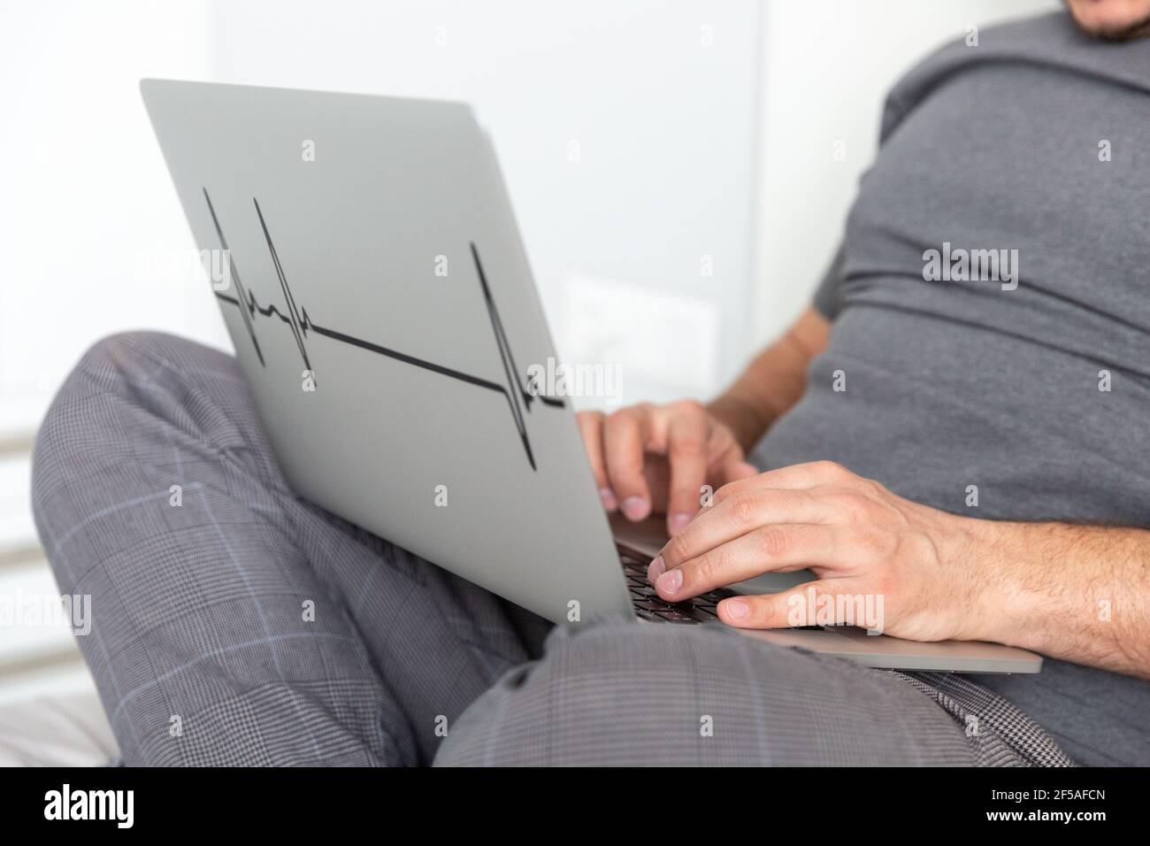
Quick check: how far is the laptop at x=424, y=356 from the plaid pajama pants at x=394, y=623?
The straight-line distance between the laptop at x=424, y=356 and the plaid pajama pants at x=394, y=623 is 194 mm.

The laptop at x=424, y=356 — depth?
The laptop at x=424, y=356 appears at a camera distance of 674 mm.

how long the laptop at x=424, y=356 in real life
The object referred to as the laptop at x=424, y=356 is roughly 387 mm long.

